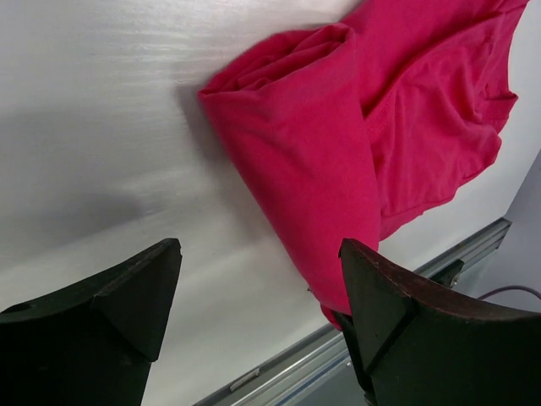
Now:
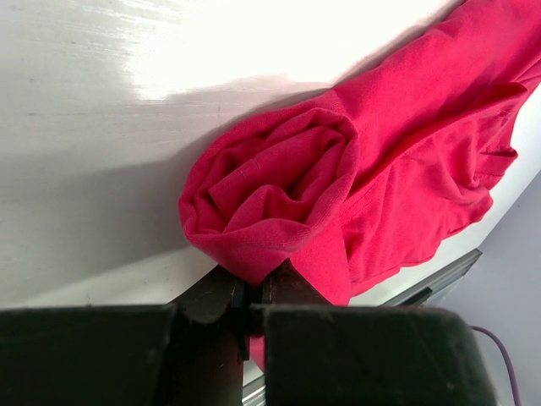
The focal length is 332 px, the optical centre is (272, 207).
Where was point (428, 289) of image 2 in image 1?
[459, 261]
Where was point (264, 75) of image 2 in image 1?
[251, 23]
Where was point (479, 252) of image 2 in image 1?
[508, 222]
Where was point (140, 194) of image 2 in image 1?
[170, 125]
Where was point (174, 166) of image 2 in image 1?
[193, 101]
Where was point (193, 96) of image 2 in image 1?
[200, 40]
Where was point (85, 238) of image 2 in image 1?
[133, 164]
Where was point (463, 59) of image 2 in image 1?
out of view
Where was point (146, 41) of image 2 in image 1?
out of view
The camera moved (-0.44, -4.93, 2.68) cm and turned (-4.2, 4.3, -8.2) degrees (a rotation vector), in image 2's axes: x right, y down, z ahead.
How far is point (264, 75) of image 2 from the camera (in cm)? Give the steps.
Match in image 1: (251, 23)
Lens distortion: small
Without the rotation = (251, 23) rotated by (4.2, -4.3, 8.2) degrees = (254, -14)
Disparity in y = -14 − 75 = -89 px
Pixels from centre = -14 − 207 = -221 px
Depth = (focal length × move down − pixels from centre × move ahead) ÷ disparity = (332 × (-4.93) − (-221) × 2.68) ÷ (-89) = (-1636.76 − (-592.28)) ÷ (-89) = -1044.48 ÷ (-89) = 11.7 cm
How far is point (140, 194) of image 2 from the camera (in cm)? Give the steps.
Match in image 1: (170, 125)
Lens distortion: small
Without the rotation = (170, 125) rotated by (4.2, -4.3, 8.2) degrees = (155, 80)
Disparity in y = 80 − 194 = -114 px
Pixels from centre = 80 − 207 = -127 px
Depth = (focal length × move down − pixels from centre × move ahead) ÷ disparity = (332 × (-4.93) − (-127) × 2.68) ÷ (-114) = (-1636.76 − (-340.36)) ÷ (-114) = -1296.4 ÷ (-114) = 11.4 cm
